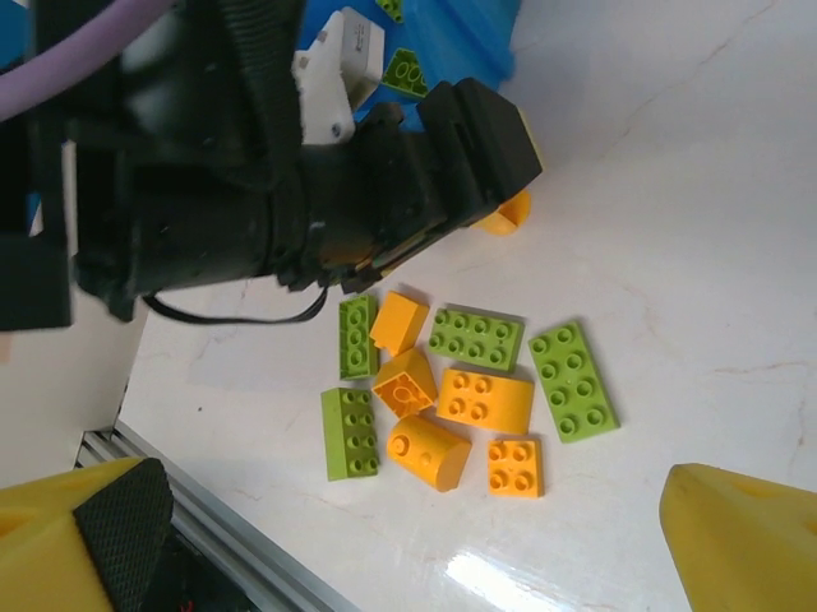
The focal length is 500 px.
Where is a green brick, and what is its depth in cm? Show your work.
Location: (582, 413)
Endpoints: (549, 330), (592, 437)
Size in the image = sqrt((592 - 549)^2 + (437 - 330)^2) = 115 px
True size: about 6.4 cm
Distance = focal length * true size / size in the image = 500 * 6.4 / 115 = 27.8 cm
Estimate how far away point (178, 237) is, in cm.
16.5
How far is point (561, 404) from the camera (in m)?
0.280
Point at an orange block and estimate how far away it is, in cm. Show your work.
Location: (427, 449)
Endpoints: (390, 434), (462, 470)
Size in the image = sqrt((462 - 390)^2 + (470 - 434)^2) = 80 px
True size: about 5.1 cm
Distance = focal length * true size / size in the image = 500 * 5.1 / 80 = 31.9 cm
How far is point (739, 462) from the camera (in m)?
0.236
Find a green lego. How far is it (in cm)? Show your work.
Location: (472, 338)
Endpoints: (470, 362), (480, 316)
Size in the image = sqrt((480 - 470)^2 + (362 - 316)^2) = 47 px
True size: about 3.0 cm
Distance = focal length * true size / size in the image = 500 * 3.0 / 47 = 31.9 cm
